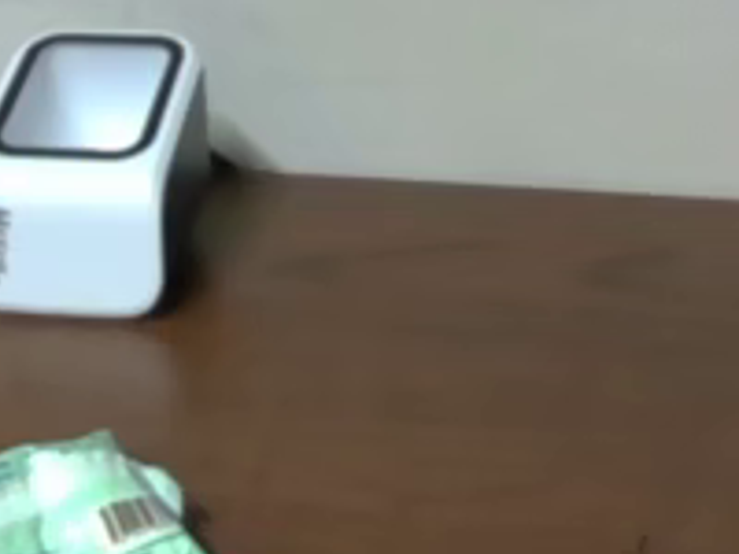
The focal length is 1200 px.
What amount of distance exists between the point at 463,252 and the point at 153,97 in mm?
153

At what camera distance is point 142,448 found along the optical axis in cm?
41.8

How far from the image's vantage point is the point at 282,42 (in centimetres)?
60.1

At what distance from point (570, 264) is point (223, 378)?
0.561 ft

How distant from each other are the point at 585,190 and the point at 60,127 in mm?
258

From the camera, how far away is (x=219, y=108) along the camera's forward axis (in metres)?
0.624

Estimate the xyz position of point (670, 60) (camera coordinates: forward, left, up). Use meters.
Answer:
(0.568, -0.142, 0.101)

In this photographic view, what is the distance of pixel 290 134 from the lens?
62.3 cm

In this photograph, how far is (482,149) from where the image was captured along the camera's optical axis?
1.989 ft

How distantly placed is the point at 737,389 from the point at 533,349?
0.260ft

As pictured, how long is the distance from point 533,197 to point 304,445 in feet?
0.769

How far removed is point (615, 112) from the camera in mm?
584

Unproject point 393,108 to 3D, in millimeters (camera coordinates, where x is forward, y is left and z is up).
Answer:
(606, -12, 83)

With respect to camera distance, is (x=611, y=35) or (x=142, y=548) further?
(x=611, y=35)

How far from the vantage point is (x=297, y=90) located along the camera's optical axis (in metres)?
0.610

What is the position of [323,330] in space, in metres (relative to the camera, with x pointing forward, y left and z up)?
(0.490, 0.018, -0.022)

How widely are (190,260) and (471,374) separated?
15.6 cm

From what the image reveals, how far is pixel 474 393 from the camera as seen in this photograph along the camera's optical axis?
445 mm

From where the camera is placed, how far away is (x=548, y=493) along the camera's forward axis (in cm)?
39.2
